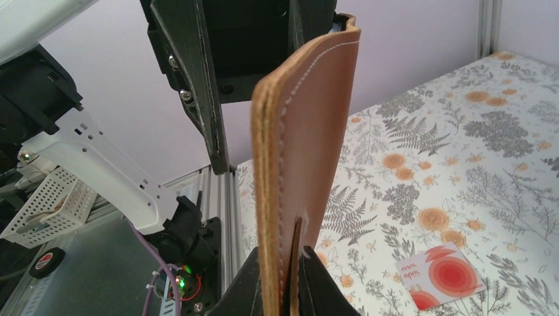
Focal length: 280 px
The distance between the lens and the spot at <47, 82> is 12.4 in.
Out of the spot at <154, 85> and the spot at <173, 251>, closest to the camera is the spot at <173, 251>.
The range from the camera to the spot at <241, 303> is 2.3 in.
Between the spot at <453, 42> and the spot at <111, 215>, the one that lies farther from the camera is the spot at <111, 215>.
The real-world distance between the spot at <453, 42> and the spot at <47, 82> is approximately 31.4 in.
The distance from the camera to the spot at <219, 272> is 19.6 in.
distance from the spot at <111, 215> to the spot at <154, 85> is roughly 16.1 in
